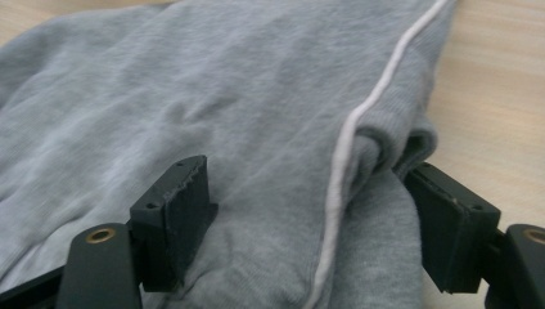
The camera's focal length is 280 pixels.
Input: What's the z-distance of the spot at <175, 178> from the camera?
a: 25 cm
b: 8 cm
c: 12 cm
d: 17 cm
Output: b
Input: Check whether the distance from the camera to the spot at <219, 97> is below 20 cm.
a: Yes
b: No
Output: a
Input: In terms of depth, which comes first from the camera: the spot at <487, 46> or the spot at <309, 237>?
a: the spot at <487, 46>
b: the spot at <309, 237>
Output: b
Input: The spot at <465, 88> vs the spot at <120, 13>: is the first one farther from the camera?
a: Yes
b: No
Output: b
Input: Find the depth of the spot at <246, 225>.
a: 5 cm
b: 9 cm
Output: b
